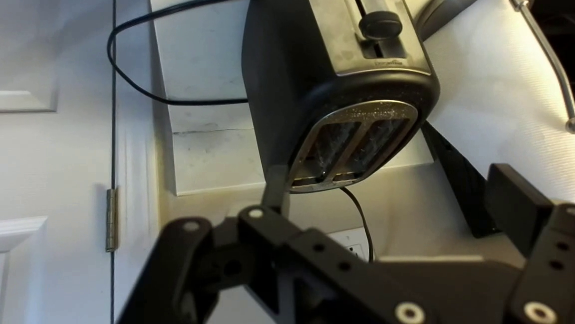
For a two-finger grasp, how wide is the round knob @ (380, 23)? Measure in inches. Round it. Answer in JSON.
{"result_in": 1}
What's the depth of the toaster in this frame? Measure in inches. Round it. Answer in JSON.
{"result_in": 11}
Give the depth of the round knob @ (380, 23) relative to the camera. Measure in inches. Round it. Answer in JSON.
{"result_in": 11}
